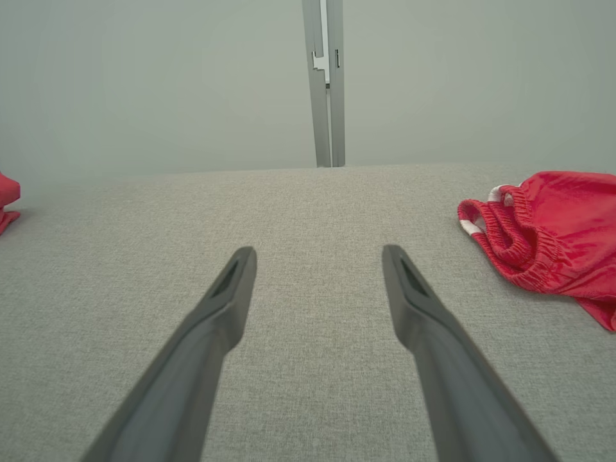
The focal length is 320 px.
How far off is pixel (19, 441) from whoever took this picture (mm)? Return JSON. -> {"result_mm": 208}
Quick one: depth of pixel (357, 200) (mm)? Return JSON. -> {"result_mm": 401}
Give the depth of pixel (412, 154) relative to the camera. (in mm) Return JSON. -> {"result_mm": 795}
